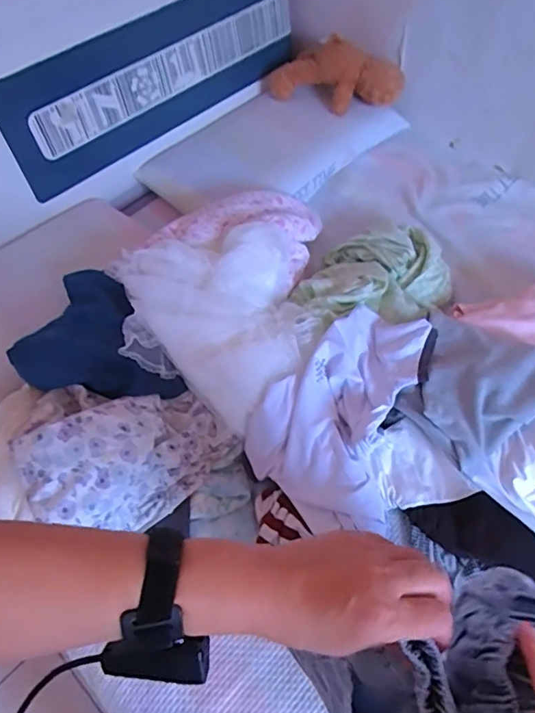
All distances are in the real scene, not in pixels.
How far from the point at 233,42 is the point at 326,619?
1.599 meters

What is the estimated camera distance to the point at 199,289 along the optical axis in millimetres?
1017

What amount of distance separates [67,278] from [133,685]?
766mm

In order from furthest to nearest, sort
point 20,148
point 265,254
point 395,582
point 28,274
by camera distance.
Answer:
point 28,274, point 20,148, point 265,254, point 395,582

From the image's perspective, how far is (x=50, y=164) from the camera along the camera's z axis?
133.4cm

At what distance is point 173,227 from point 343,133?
64.3 centimetres

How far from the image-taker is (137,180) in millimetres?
1521

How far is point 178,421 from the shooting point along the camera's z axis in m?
0.973

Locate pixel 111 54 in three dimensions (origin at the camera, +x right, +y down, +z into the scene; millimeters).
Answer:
(-381, -737, 1255)

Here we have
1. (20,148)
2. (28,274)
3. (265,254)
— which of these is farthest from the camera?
(28,274)

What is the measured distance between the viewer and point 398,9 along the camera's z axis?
144.3cm

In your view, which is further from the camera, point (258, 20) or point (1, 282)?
point (258, 20)

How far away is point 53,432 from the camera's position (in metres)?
0.798

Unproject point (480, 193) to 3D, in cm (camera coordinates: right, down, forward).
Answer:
(60.2, -46.1, 145.0)

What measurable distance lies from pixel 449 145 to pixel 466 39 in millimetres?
300

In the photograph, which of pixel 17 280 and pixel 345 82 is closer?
pixel 17 280

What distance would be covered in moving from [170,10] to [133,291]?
0.802 meters

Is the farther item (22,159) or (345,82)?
(345,82)

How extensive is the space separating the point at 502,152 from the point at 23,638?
5.264ft

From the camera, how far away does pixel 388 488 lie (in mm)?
901

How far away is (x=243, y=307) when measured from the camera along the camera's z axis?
3.444 feet

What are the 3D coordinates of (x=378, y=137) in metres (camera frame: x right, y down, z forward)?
(0.338, -0.667, 1.563)

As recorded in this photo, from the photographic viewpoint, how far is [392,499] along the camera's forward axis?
0.892 meters
